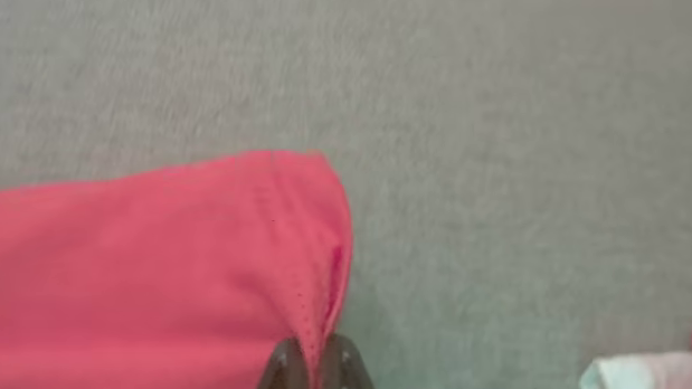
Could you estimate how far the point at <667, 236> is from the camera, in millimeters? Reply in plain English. Somewhere near 167 millimeters.
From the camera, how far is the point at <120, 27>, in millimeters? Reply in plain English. 201 millimeters or so.
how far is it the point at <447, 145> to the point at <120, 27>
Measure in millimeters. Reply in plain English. My estimate is 120 millimeters.
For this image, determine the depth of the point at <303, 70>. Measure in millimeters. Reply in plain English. It's roughly 194 millimeters from the lens.
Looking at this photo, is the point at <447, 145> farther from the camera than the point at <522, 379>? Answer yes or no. Yes
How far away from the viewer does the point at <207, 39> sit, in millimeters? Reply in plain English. Roughly 199 millimeters from the viewpoint.
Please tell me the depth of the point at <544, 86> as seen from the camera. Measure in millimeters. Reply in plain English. The point at <544, 86> sits about 199 millimeters away.
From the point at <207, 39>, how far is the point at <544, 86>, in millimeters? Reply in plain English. Just about 115 millimeters.
